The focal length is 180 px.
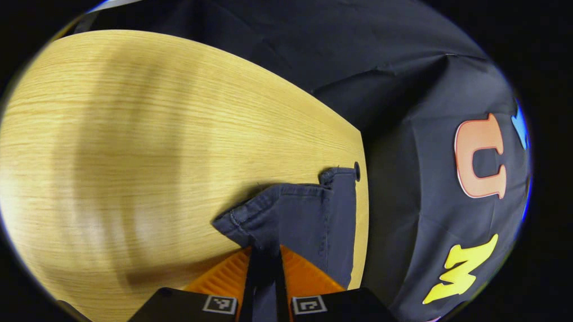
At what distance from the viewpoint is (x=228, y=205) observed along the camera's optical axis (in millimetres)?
129

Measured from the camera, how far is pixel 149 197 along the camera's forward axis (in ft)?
0.27

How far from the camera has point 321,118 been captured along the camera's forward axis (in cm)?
30.2

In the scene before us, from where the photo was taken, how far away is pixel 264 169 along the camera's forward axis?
0.550 ft

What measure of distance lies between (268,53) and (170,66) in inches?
20.90

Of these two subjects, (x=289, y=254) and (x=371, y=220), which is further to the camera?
(x=371, y=220)

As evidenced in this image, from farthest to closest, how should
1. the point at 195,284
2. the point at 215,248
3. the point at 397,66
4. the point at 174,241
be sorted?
the point at 397,66 > the point at 215,248 > the point at 174,241 > the point at 195,284

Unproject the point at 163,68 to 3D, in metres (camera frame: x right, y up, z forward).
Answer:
(-0.090, 0.085, 0.096)

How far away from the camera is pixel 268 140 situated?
0.18m

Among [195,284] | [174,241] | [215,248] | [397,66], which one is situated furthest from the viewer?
[397,66]

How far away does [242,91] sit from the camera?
16.1 centimetres

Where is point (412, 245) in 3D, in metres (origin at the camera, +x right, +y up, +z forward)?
(0.434, -0.300, 0.426)

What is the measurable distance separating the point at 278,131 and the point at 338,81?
54.1 centimetres

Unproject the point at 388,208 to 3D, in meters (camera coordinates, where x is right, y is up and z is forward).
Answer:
(0.338, -0.164, 0.502)

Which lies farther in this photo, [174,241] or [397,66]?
[397,66]

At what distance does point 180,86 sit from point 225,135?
60 mm

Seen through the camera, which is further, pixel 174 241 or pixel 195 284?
pixel 174 241

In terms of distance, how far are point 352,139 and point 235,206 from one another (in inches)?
15.72

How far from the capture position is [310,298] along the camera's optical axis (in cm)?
5.7

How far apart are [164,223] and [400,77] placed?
0.74 m

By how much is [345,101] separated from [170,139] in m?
0.65

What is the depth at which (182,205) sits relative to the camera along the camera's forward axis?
0.327ft

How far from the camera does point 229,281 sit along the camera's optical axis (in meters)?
0.07
